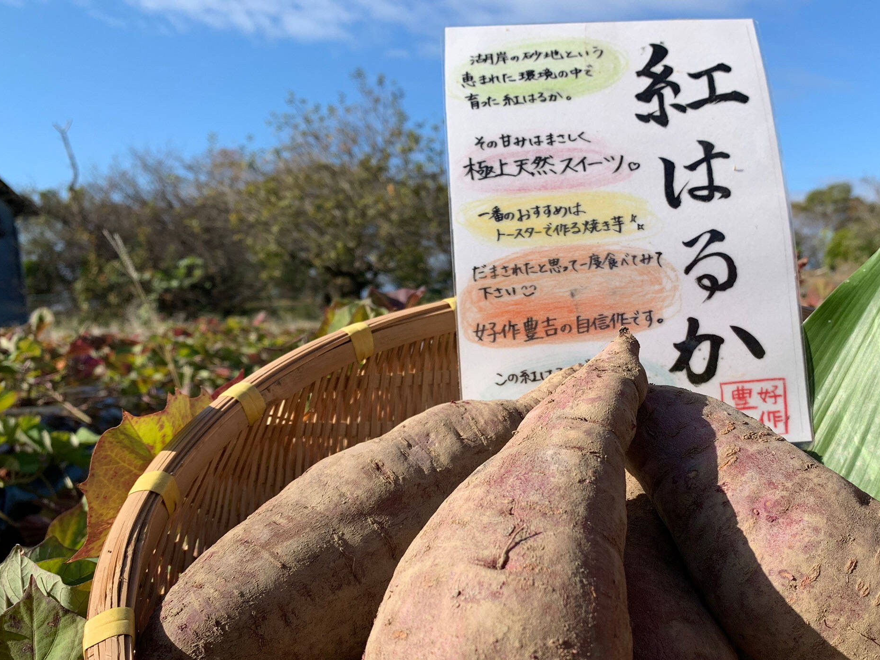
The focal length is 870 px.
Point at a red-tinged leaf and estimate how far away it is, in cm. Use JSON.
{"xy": [129, 462], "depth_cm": 35.5}
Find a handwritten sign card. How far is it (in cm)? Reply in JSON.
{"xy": [624, 209], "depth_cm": 40.6}
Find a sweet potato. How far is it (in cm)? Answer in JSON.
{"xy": [854, 606], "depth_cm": 27.0}
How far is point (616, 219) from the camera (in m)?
0.405
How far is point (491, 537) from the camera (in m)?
0.243
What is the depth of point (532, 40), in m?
0.418
